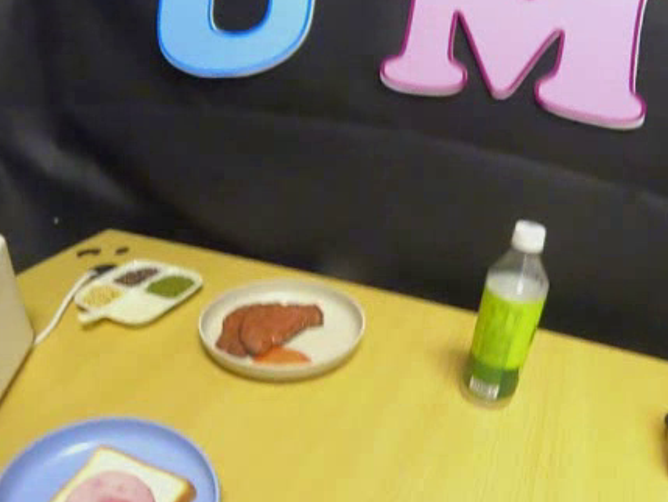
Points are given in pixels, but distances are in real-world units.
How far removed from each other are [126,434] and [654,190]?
0.72 meters

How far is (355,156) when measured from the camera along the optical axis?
2.452 ft

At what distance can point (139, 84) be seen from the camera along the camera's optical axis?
2.729 ft

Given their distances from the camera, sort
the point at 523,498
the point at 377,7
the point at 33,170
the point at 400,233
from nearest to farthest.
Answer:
the point at 523,498
the point at 377,7
the point at 400,233
the point at 33,170

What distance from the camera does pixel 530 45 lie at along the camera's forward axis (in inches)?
23.22

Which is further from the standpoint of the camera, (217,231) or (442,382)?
(217,231)

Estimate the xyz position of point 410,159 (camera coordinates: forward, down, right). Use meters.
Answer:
(0.719, -0.152, 0.106)

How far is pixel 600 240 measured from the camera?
0.66m

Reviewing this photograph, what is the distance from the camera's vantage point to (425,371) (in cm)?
56.0

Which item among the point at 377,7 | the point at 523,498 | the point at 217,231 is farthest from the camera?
the point at 217,231

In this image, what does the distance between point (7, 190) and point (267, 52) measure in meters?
0.72

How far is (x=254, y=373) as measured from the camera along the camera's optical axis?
531 millimetres

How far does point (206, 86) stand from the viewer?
787 millimetres

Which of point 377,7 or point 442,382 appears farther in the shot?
point 377,7

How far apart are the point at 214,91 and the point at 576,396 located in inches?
28.85

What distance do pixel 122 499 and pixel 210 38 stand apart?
2.426 feet

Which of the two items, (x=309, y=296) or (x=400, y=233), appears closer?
(x=309, y=296)

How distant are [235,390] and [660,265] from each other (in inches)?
24.18

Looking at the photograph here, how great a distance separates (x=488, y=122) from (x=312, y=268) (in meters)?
0.39

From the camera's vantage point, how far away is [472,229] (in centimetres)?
72.7

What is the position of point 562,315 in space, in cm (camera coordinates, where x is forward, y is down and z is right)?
(73.8, 10.7, 35.8)

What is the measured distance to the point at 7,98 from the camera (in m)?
0.91

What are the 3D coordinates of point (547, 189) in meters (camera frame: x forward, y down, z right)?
(0.664, -0.107, 0.291)
